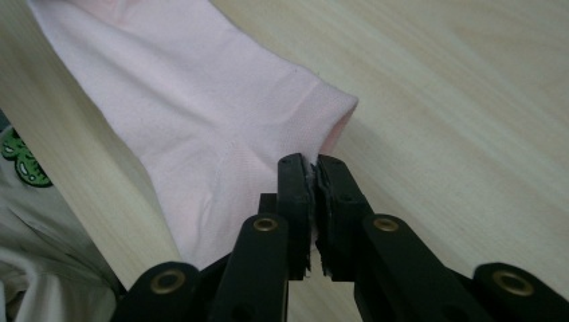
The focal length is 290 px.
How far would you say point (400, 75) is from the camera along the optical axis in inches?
6.80

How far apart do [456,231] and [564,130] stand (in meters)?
0.08

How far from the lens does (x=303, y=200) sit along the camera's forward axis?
0.07 metres

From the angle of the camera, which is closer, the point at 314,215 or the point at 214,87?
the point at 314,215

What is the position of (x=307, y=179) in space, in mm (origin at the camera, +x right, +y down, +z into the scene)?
(7, 6, 88)

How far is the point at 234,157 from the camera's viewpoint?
9.9cm

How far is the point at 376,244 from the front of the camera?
0.203 feet

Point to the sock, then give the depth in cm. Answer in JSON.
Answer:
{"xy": [195, 113], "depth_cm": 10.8}

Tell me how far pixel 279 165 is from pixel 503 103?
149 millimetres

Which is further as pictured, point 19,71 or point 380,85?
point 19,71

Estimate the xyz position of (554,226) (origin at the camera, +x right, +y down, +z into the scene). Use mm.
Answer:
(134, 32, 144)

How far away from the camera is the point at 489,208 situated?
5.86 inches

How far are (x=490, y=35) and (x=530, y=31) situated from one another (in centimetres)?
2.2

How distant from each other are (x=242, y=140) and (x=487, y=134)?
13.9 cm

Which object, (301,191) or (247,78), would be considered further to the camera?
(247,78)

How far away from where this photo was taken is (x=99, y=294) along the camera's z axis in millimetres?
245

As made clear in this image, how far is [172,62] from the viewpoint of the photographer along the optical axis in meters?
0.12

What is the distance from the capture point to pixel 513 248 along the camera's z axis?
143 mm
